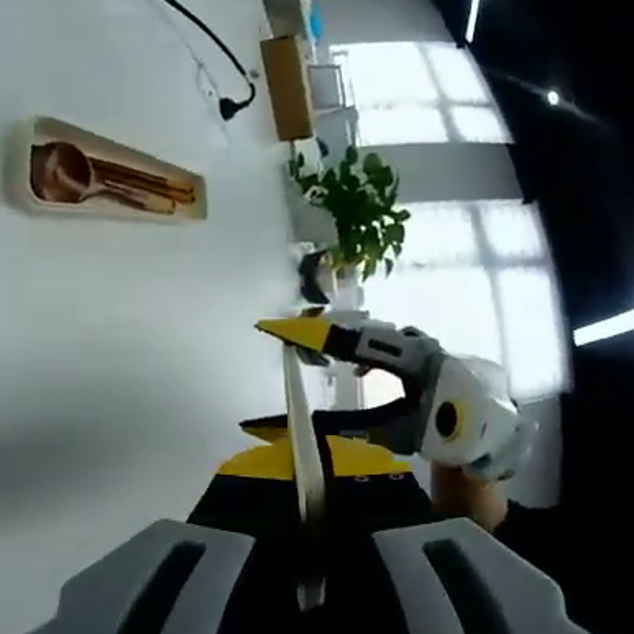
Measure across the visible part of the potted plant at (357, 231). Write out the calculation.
Physical size ≈ 39.2 cm
Opposite edges: (342, 160), (367, 278)
Size in pixels = √((367 − 342)² + (278 − 160)²) = 121 px
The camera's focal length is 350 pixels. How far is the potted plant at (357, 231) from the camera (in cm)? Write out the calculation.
Distance = focal length × physical size / size in pixels = 350 × 39.2 / 121 = 113.4 cm
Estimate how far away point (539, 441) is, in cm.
236.4
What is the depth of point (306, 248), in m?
1.166
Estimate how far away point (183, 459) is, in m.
0.288
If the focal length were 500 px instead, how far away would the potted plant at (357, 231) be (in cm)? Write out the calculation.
Distance = focal length × physical size / size in pixels = 500 × 39.2 / 121 = 162.0 cm
